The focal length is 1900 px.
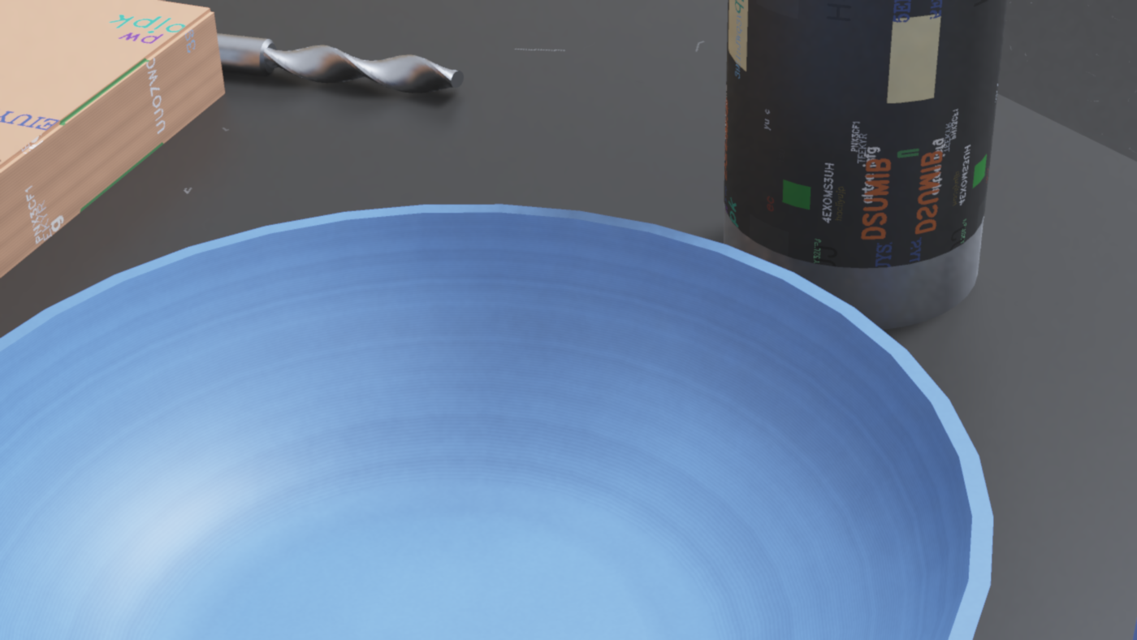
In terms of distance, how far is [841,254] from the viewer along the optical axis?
1.243 ft

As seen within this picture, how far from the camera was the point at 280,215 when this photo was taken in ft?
1.43

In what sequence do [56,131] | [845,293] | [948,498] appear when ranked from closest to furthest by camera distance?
1. [948,498]
2. [845,293]
3. [56,131]

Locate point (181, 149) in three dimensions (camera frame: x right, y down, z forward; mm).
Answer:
(-94, -41, 463)

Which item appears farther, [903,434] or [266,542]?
[266,542]

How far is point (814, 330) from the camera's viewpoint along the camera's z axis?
12.84 inches

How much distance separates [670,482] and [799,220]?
72mm

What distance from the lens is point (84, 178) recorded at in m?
0.44

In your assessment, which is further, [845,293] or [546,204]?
[546,204]

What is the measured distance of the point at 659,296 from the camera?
346 millimetres

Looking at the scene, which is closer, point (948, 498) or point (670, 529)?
point (948, 498)

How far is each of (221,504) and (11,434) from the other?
38 millimetres

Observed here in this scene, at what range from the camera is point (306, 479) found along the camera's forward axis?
0.34 m

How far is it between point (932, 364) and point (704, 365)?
0.06 metres

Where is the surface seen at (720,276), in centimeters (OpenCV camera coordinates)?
(2.7, -0.8, 34.0)

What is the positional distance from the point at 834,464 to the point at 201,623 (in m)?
0.11

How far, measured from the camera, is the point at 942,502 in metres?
0.29

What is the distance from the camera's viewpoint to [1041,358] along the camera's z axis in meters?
0.38

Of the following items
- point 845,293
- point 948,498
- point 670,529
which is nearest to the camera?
point 948,498

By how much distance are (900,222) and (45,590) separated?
0.578ft

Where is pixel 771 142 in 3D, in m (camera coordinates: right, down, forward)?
(0.040, -0.035, 0.374)

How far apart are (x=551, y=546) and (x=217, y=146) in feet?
0.58

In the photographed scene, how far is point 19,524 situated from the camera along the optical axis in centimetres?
31.1
